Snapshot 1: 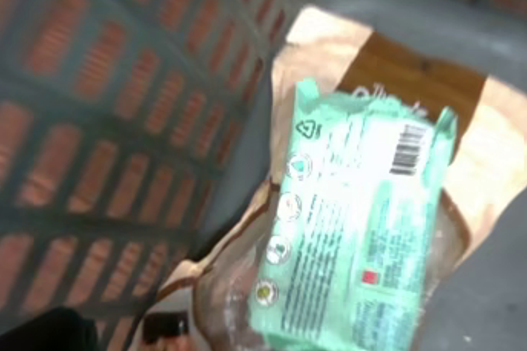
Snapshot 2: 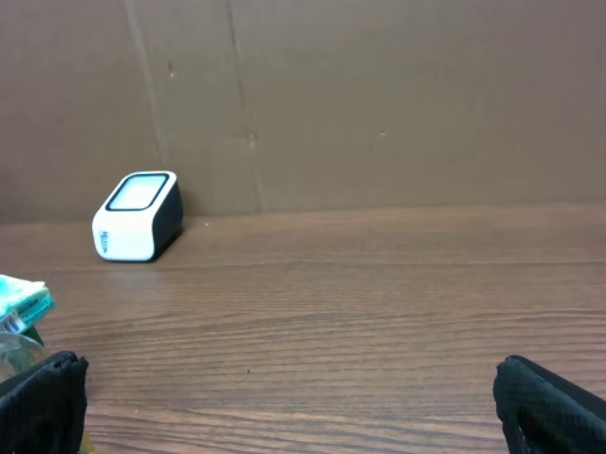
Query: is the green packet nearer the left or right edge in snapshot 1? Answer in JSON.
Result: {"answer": "right"}
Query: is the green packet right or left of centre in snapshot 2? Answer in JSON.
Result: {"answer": "left"}
